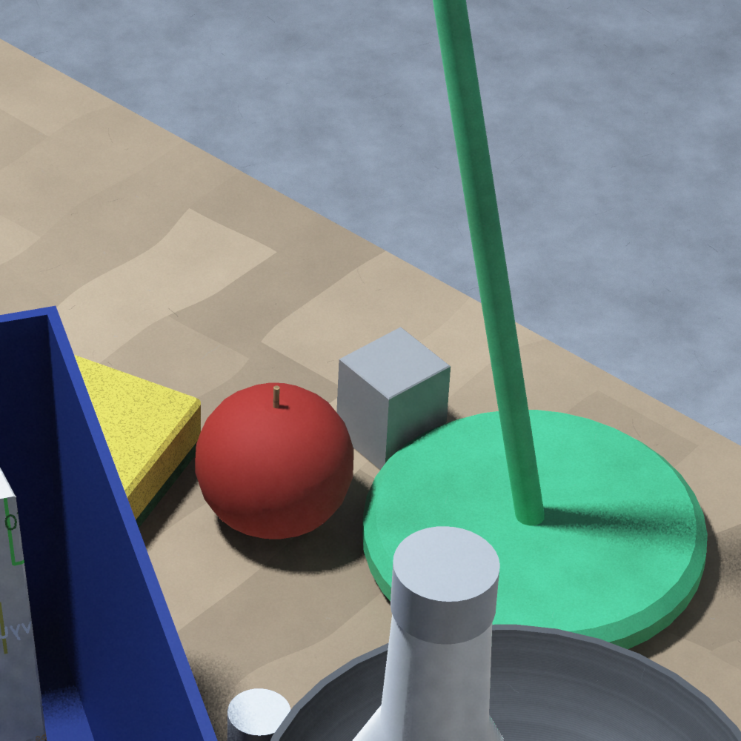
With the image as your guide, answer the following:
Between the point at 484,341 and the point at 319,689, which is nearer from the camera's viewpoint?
the point at 319,689

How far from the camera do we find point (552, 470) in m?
1.35

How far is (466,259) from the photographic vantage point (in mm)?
2795

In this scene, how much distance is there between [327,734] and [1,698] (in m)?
0.18

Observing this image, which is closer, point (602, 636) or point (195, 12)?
point (602, 636)

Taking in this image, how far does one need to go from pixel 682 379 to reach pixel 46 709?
1487 millimetres

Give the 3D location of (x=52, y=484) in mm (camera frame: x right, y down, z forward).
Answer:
(-122, 44, 1235)

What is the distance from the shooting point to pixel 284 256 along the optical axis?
1.48 metres

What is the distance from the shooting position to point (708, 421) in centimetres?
264.9

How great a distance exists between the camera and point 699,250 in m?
2.82

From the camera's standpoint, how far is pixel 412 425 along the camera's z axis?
4.476 feet

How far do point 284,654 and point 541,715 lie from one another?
0.11 m

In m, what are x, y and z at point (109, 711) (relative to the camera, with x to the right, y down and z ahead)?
(-0.097, 0.127, 1.198)

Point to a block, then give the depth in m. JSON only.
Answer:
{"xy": [391, 394], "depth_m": 1.344}

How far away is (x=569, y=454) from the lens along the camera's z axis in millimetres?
1358

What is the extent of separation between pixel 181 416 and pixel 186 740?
0.31m

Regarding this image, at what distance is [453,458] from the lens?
135.3 centimetres

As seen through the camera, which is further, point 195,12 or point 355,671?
point 195,12
